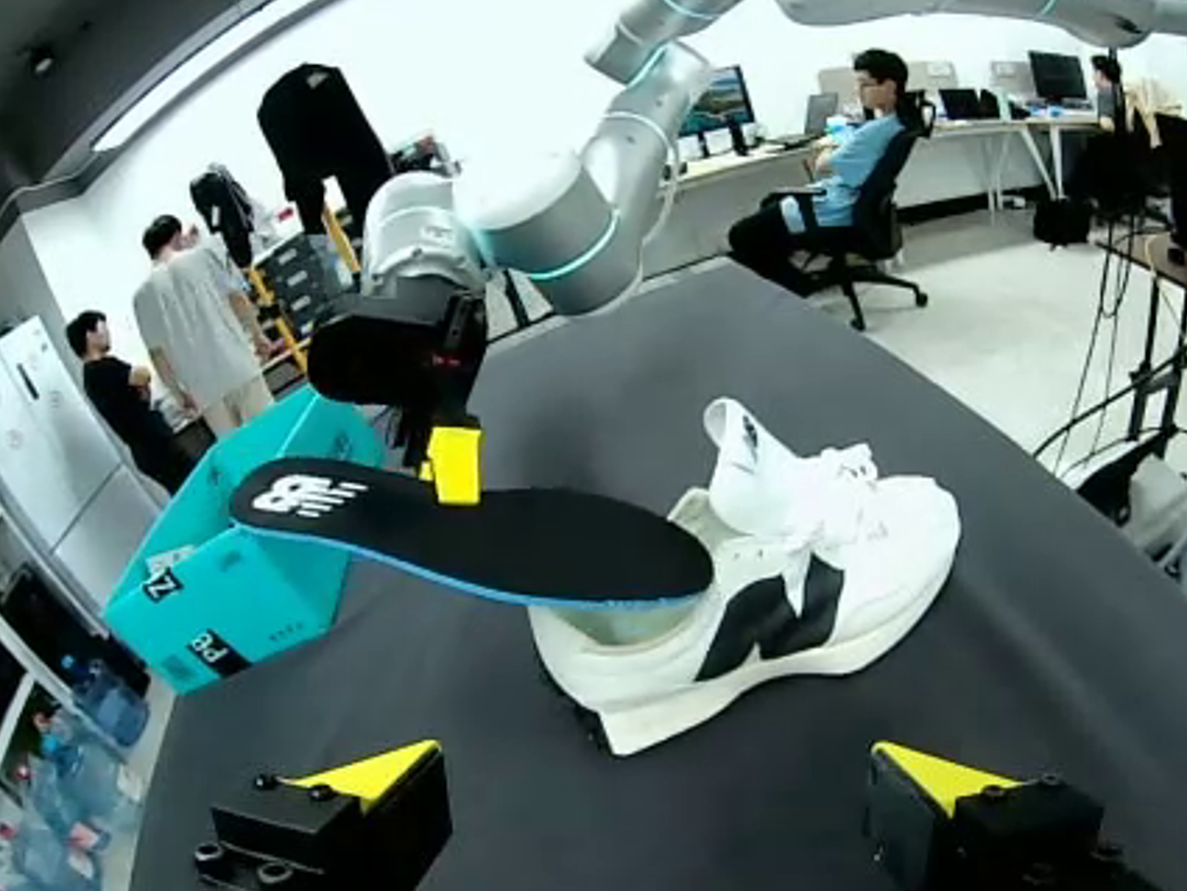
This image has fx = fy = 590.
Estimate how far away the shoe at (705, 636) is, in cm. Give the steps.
Actual size ~ 24.7 cm
Edges: (607, 747), (867, 455)
Size in the image = sqrt((867 - 607)**2 + (747 - 455)**2) = 391 px
Depth = focal length * actual size / size in the image = 590 * 24.7 / 391 = 37.3 cm
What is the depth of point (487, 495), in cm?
30.0
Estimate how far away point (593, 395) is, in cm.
76.1
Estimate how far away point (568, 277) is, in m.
0.453
